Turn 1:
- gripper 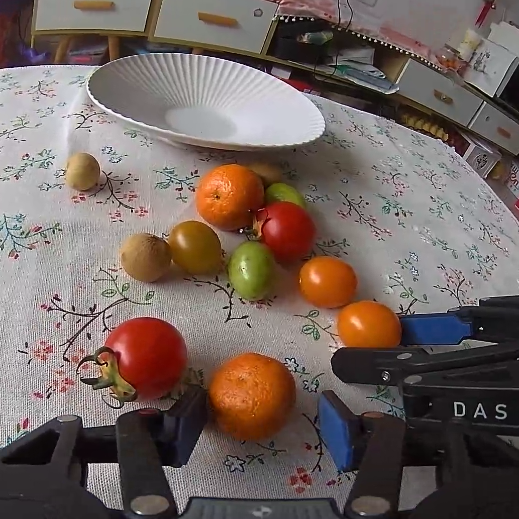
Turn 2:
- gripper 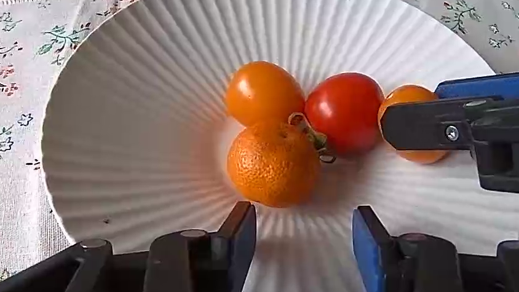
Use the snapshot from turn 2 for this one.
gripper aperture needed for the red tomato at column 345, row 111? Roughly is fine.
3cm

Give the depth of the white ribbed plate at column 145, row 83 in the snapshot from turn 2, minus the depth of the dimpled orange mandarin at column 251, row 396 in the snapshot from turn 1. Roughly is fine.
6cm

